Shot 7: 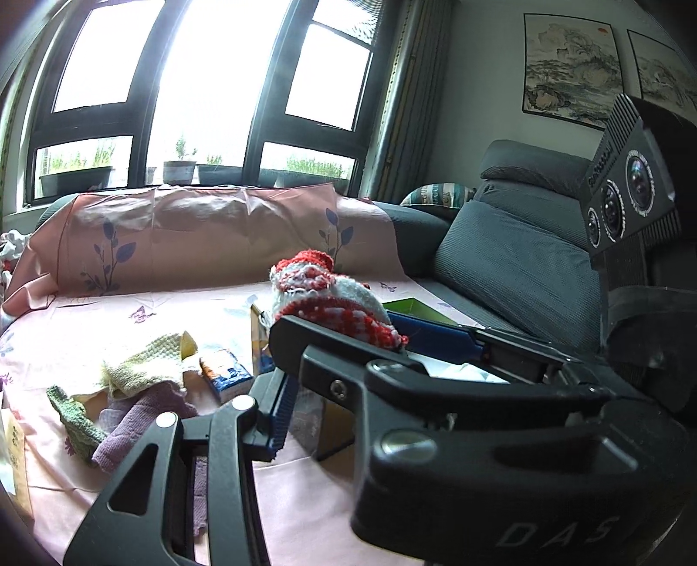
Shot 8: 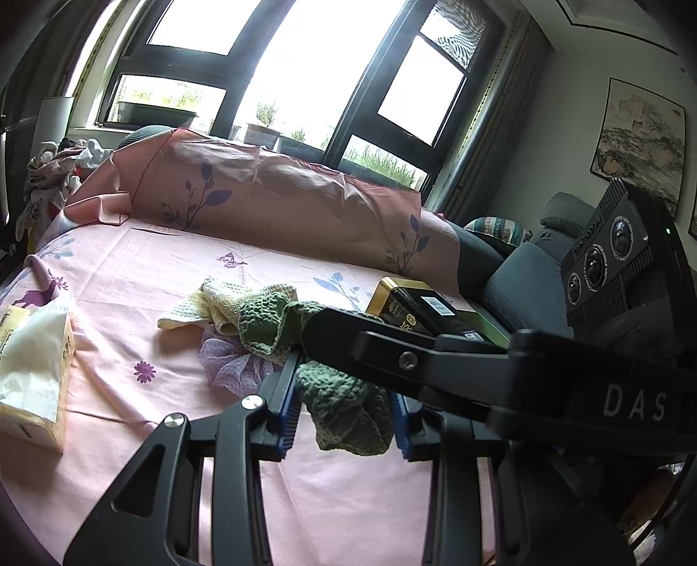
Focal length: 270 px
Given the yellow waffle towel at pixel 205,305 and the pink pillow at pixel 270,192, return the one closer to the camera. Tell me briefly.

Pretty sure it's the yellow waffle towel.

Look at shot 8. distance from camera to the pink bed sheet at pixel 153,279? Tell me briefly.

Its depth is about 31.0 cm.

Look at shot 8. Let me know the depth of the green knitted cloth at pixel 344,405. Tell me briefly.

The camera is 8.6 cm from the green knitted cloth at pixel 344,405.

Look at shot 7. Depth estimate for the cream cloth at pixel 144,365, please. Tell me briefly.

It's roughly 21.6 cm from the lens.

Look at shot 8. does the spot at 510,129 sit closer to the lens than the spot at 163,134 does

No

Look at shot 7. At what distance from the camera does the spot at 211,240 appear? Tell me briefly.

54.7 cm or so.

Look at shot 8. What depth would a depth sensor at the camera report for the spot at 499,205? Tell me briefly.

Estimated at 141.0 cm.

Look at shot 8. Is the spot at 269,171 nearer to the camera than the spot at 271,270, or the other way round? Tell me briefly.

The nearer one is the spot at 271,270.

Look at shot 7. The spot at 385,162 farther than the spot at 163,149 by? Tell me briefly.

The gap is 37.6 cm.

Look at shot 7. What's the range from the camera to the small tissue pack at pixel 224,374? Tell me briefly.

Roughly 28.5 cm.

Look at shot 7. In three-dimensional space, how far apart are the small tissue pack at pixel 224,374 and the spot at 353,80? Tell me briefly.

roughly 161.0 cm

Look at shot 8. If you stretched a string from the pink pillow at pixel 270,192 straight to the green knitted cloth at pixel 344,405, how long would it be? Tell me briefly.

They're about 57.8 cm apart.

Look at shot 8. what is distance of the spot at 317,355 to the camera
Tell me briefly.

8.2 cm, roughly.

